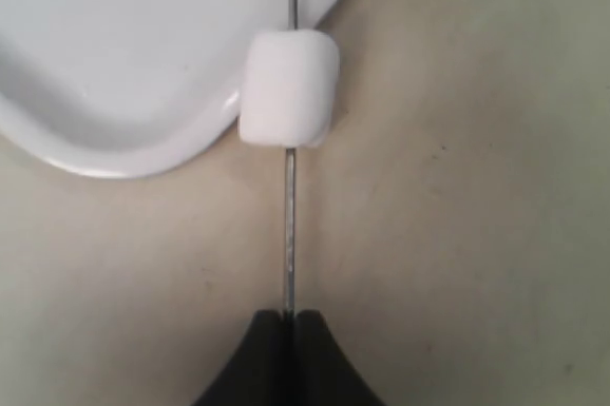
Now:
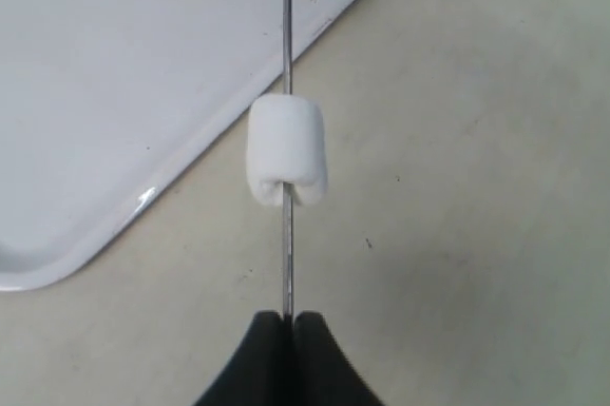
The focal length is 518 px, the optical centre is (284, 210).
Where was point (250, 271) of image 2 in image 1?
[448, 152]
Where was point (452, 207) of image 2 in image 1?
out of view
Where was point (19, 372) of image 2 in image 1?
[138, 294]
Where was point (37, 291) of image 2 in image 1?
[151, 178]
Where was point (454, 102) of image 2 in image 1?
out of view
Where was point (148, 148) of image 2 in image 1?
out of view
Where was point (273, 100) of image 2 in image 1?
moved
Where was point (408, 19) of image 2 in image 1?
out of view
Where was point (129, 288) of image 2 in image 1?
[277, 175]
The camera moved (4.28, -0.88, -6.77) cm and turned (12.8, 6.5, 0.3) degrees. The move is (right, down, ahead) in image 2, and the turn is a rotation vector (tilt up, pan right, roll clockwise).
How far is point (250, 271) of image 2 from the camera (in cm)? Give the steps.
Match in image 1: (448, 152)
Lens distortion: small
With the camera's turn undone = (448, 152) rotated by (-12.8, -6.5, -0.3) degrees = (385, 268)
Shift in x = 385 - 250 = 135 px
Pixels from centre = 385 - 284 = 101 px
Depth = (focal length · move right - pixels from centre · move ahead) / shift = (518 · 4.28 - 101 · (-6.77)) / 135 = (2217.04 - (-683.77)) / 135 = 2900.81 / 135 = 21.5 cm
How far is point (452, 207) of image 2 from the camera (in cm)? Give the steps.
Match in image 1: out of view, so can't triangulate
Depth ≈ 25.3 cm
